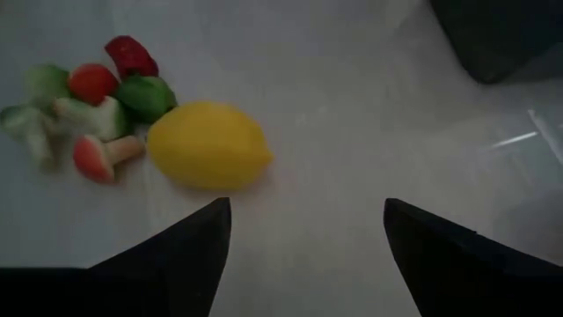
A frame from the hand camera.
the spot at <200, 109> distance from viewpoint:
154 millimeters.
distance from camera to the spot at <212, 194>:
182 millimeters.
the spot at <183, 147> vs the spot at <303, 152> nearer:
The spot at <183, 147>.
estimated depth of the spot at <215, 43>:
224 millimeters.
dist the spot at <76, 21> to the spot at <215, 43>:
104 millimeters.
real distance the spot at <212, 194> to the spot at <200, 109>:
57 millimeters.
